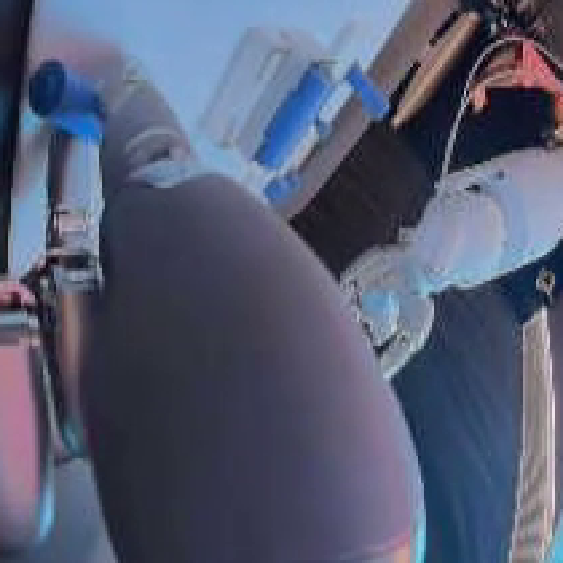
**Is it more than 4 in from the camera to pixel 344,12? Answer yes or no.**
yes

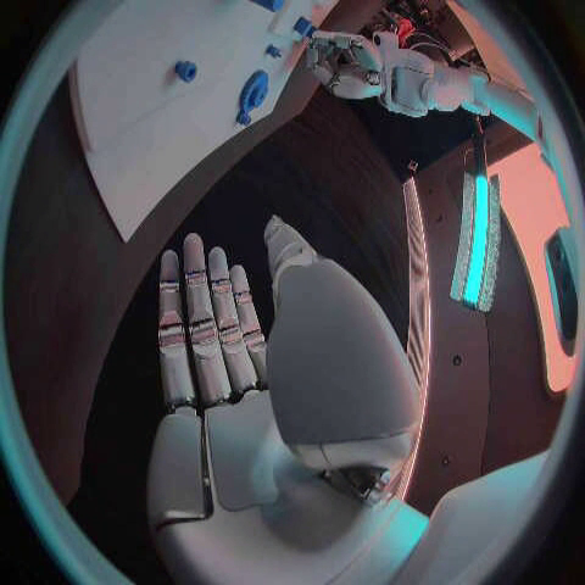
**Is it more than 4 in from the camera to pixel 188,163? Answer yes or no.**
yes

